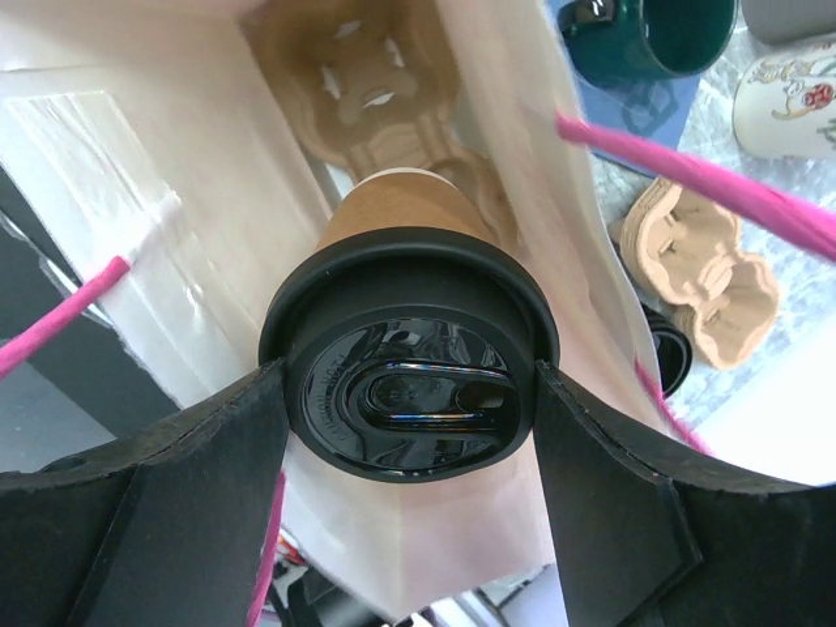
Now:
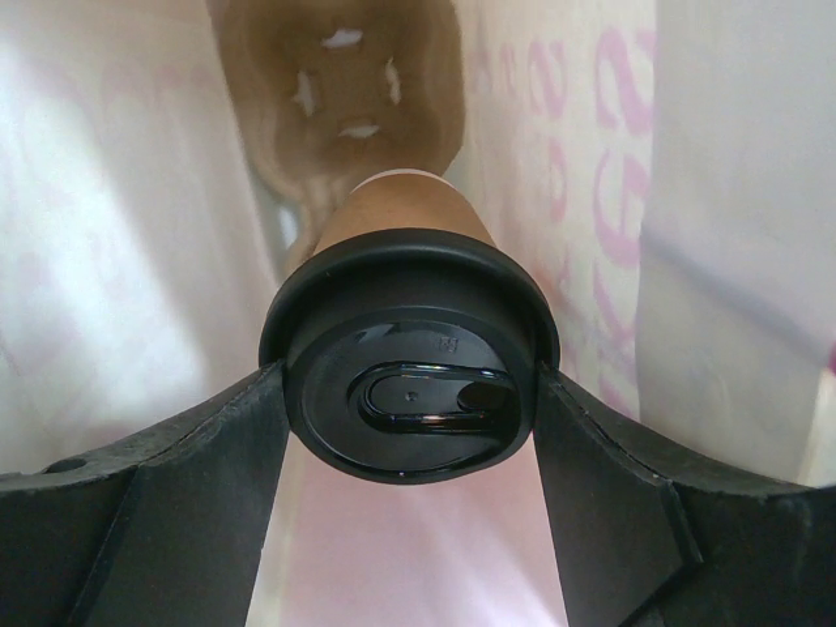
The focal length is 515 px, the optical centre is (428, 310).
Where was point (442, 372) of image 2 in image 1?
moved
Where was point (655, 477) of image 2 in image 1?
on the gripper
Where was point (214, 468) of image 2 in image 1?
on the gripper
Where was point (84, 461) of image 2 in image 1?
on the gripper
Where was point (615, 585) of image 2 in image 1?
on the gripper
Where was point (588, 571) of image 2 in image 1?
on the gripper
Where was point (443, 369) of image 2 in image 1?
moved
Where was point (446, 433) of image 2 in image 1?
moved
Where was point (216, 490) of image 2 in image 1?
on the gripper
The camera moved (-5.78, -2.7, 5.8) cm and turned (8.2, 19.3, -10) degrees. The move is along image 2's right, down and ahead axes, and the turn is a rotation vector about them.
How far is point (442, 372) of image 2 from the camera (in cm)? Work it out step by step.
Same point in image 1: it moved, so can't triangulate
Depth ≈ 13.6 cm
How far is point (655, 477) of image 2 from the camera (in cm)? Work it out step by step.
Same point in image 1: it moves with the camera, so can't triangulate
Depth ≈ 7.0 cm
